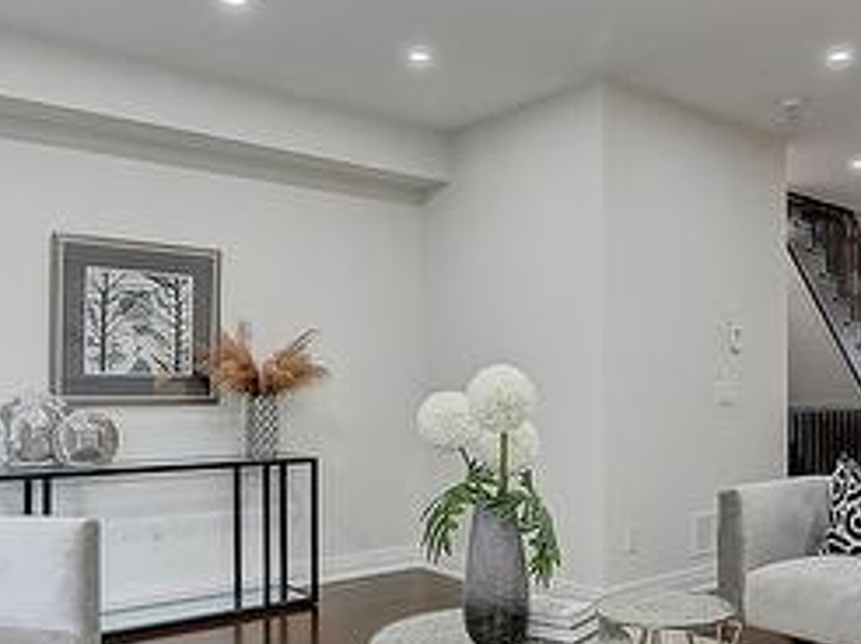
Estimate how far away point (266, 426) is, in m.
5.023
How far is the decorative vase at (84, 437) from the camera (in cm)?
430.9
